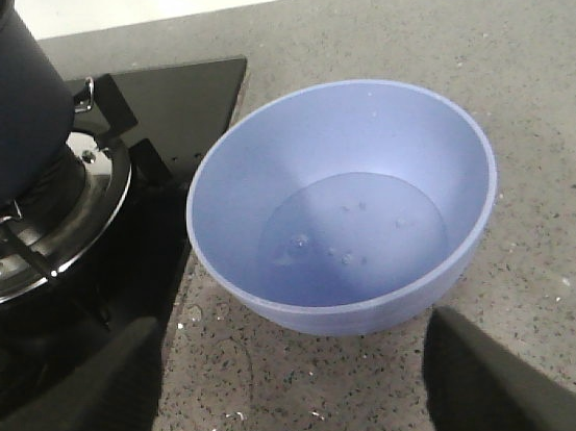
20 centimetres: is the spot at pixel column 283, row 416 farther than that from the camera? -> Yes.
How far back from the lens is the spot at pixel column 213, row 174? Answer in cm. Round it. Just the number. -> 28
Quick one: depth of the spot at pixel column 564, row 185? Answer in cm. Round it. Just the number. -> 30
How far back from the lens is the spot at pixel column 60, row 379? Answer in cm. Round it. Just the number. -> 29
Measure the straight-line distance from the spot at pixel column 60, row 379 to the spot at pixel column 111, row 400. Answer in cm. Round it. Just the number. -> 24
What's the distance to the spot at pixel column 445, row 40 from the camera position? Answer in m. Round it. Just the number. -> 0.42
